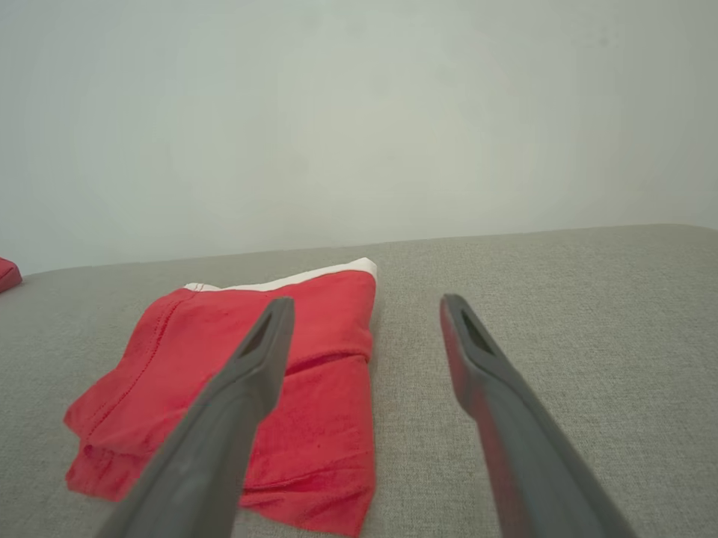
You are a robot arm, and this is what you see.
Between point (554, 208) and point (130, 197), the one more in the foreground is point (554, 208).
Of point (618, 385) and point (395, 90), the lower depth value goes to point (618, 385).
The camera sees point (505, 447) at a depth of 6.5 cm.
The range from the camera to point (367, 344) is 23.4 cm.
